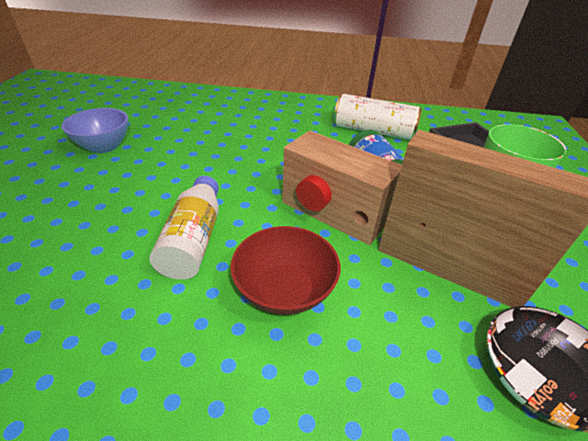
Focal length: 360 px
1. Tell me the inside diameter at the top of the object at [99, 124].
Roughly 8.1 centimetres.
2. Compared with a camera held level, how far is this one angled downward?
Roughly 42°.
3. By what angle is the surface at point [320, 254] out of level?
Roughly 62°.
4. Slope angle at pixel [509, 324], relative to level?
Roughly 45°.
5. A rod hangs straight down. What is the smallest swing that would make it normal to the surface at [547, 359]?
Roughly 0°.
